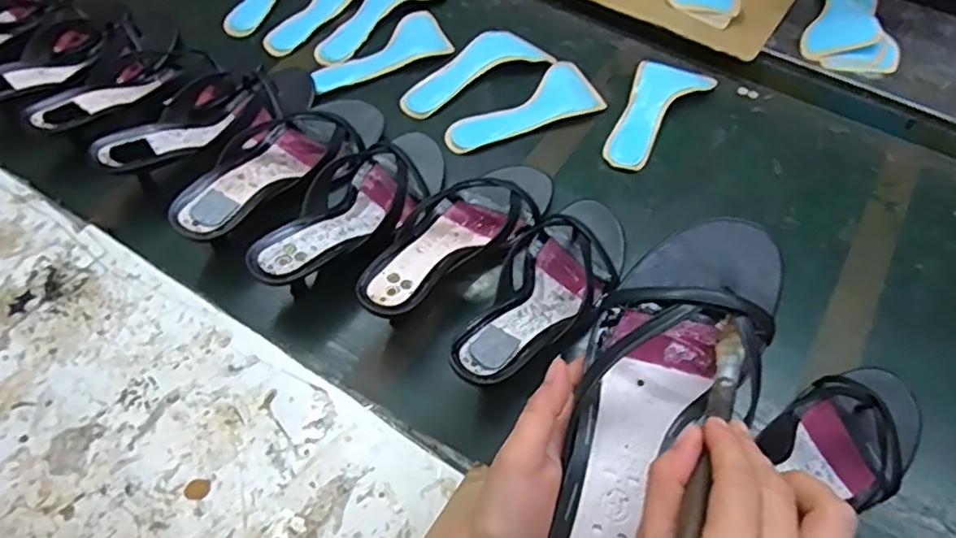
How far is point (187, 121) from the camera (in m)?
0.665
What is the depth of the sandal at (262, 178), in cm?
65.0
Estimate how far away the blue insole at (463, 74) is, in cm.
78.6
